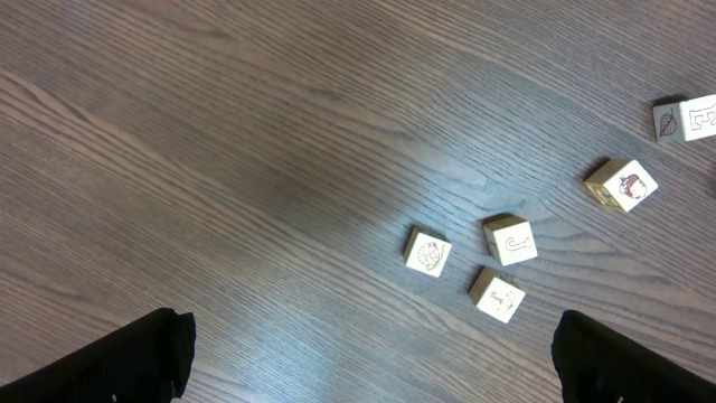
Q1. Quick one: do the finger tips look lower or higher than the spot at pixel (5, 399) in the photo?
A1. Higher

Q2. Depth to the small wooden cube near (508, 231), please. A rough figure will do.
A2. 0.29 meters

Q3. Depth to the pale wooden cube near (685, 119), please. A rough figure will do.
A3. 0.27 meters

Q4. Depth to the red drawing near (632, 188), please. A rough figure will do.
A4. 0.28 meters

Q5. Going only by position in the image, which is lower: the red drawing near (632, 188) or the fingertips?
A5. The fingertips

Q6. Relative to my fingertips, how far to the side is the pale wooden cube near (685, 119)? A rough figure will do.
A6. Right 0.25 meters

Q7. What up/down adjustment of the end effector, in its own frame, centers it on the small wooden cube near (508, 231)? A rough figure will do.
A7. Down 0.08 meters

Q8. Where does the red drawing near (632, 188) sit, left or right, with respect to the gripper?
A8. Right

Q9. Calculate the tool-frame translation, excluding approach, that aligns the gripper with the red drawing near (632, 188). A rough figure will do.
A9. Right 0.21 meters / down 0.04 meters

